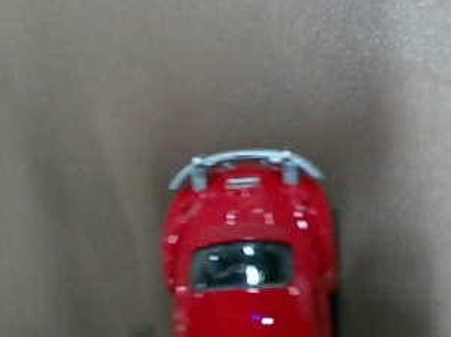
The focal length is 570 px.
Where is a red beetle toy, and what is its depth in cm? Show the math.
Position in the image: (250, 249)
Edges: (173, 335), (333, 333)
Apparent size = √((333 − 173)² + (335 − 333)²) = 160 px
Actual size ≈ 3.9 cm
Depth = focal length × actual size / apparent size = 570 × 3.9 / 160 = 13.9 cm
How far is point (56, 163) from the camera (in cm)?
16.7
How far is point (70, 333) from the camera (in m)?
0.175
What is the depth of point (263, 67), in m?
0.160
